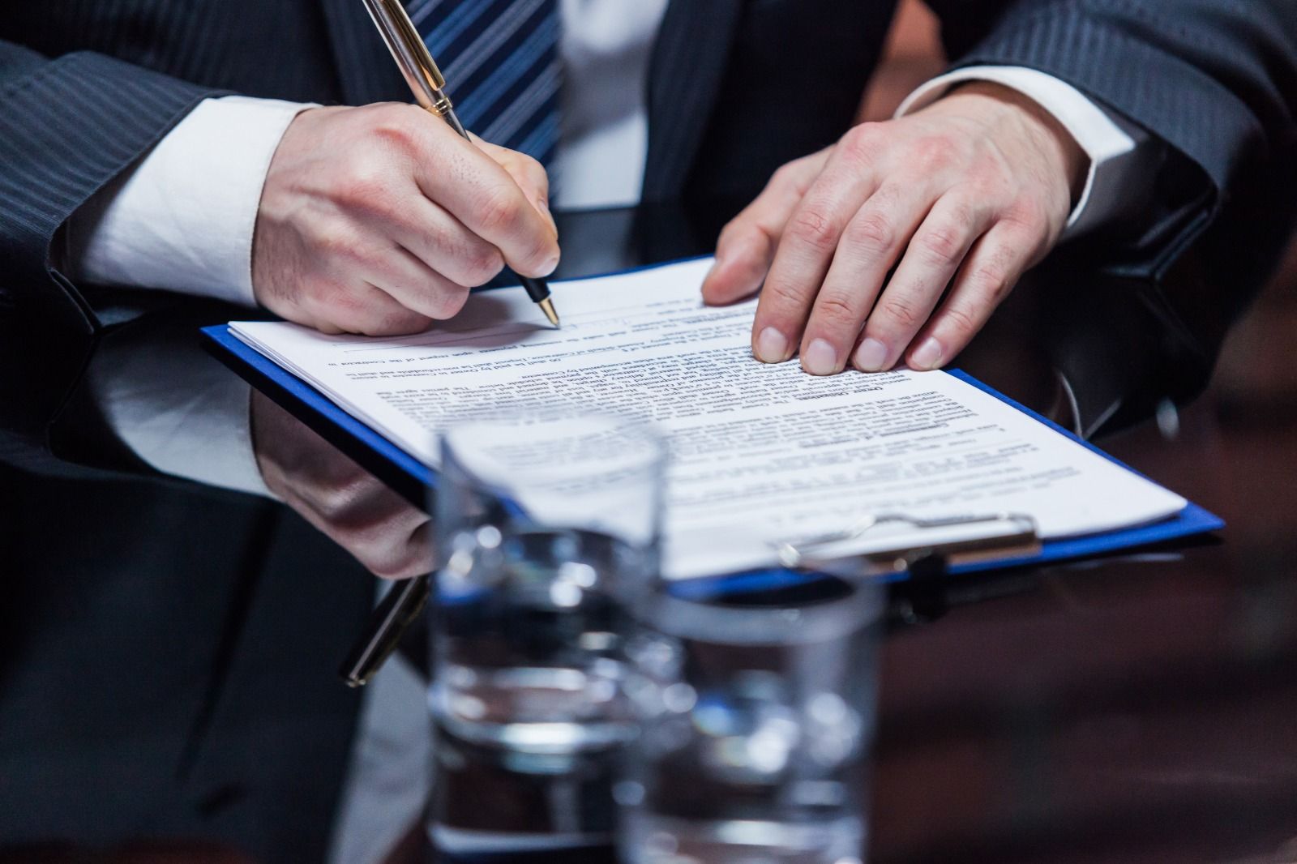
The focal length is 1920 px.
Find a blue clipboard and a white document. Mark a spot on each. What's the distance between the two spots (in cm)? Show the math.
Blue clipboard: at (421, 472), depth ≈ 60.0 cm
White document: at (724, 415), depth ≈ 64.7 cm
Offset across the image ≈ 9.8 cm
Depth offset = 64.7 − 60.0 = 4.7 cm
Total distance = √(offset across the image² + depth offset²) = √(9.8² + 4.7²) = 10.9 cm
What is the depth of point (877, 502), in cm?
57.2
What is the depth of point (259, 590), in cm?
56.4
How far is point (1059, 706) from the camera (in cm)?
50.7
